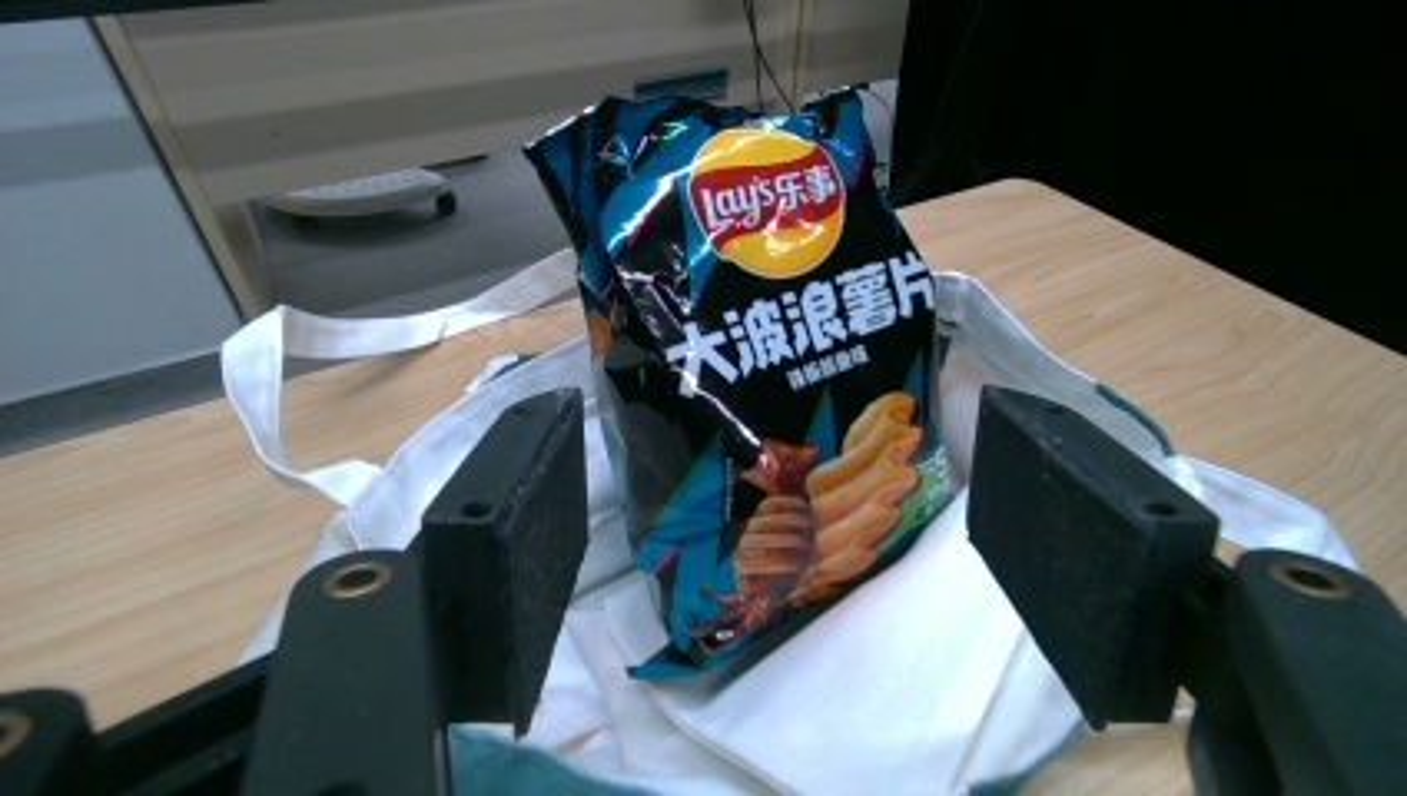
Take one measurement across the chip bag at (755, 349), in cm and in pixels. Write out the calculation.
Real size ≈ 18.6 cm
Edge pixels: (706, 105), (810, 615)
Apparent size = √((810 - 706)² + (615 - 105)²) = 520 px
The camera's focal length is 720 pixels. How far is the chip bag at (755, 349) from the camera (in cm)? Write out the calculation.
Distance from the camera = focal length × real size / apparent size = 720 × 18.6 / 520 = 25.8 cm
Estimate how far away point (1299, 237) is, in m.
1.16
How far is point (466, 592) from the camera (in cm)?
7.0
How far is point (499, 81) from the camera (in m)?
1.29
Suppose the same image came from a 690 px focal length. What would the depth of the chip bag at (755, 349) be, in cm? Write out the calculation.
Distance from the camera = focal length × real size / apparent size = 690 × 18.6 / 520 = 24.7 cm
